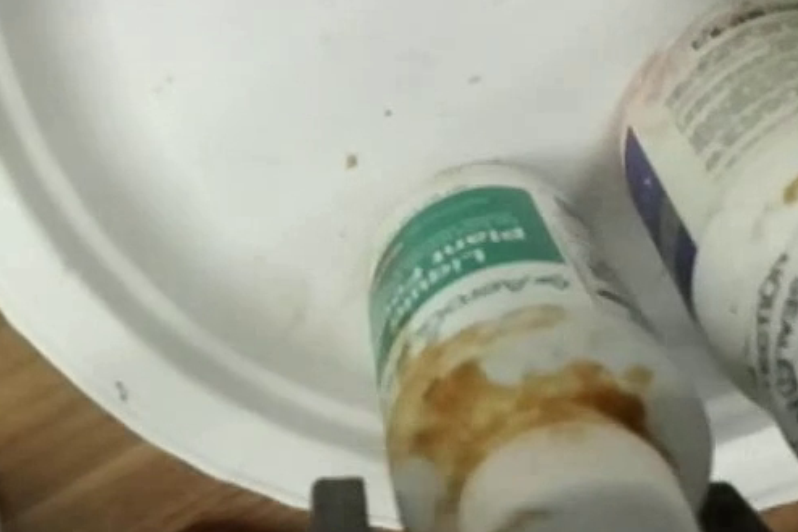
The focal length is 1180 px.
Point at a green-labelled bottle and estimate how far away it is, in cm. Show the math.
Pixel: (499, 337)
Edges: (400, 514), (653, 334)
Apparent size = √((653 − 400)² + (514 − 334)²) = 310 px
True size ≈ 4.0 cm
Depth = focal length × true size / apparent size = 1180 × 4.0 / 310 = 15.2 cm
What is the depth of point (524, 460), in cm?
13.3
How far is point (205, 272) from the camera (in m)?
0.203
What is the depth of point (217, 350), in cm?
20.8
